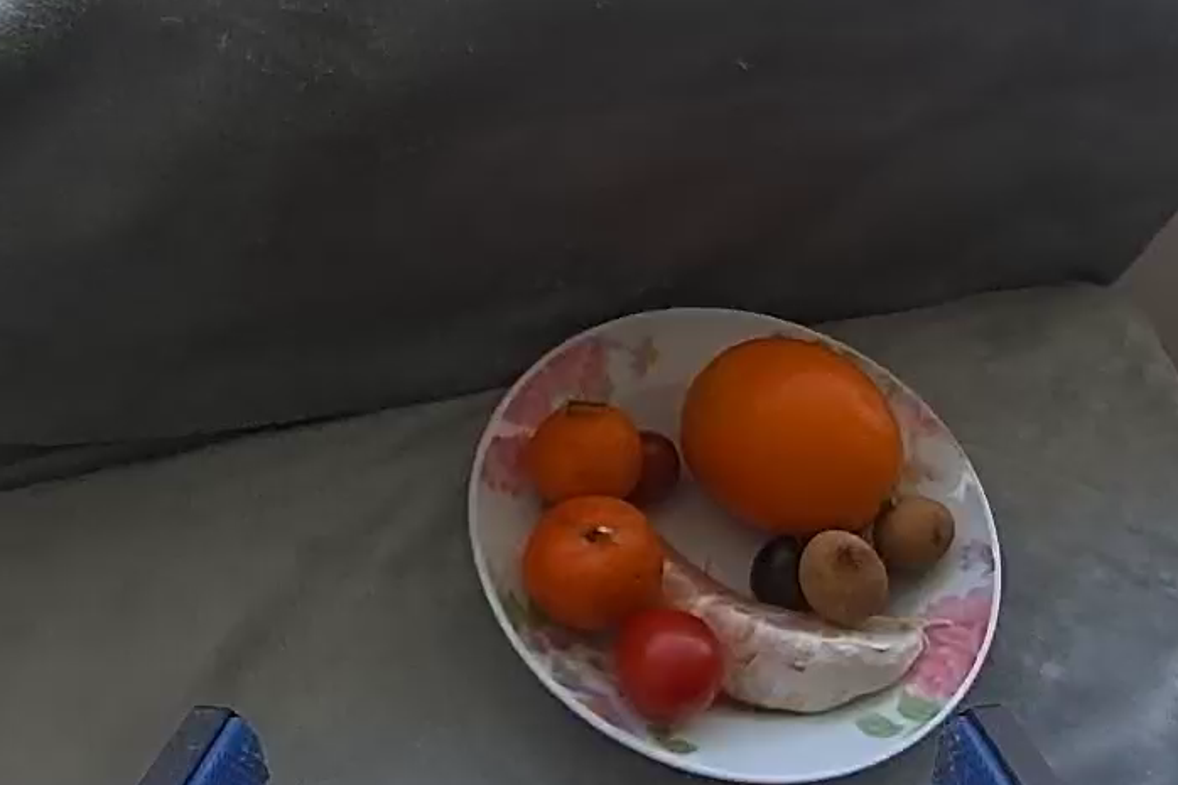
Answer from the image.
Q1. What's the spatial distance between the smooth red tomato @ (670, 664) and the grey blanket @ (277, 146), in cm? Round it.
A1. A string stretched from the smooth red tomato @ (670, 664) to the grey blanket @ (277, 146) would measure 18 centimeters.

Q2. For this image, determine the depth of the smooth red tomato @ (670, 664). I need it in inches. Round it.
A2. The depth of the smooth red tomato @ (670, 664) is 11 inches.

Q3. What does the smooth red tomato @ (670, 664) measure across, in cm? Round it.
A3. The breadth of the smooth red tomato @ (670, 664) is about 3 centimeters.

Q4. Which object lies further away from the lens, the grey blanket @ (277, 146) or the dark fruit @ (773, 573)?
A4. Given the grey blanket @ (277, 146) and the dark fruit @ (773, 573), the farther one from the lens is the dark fruit.

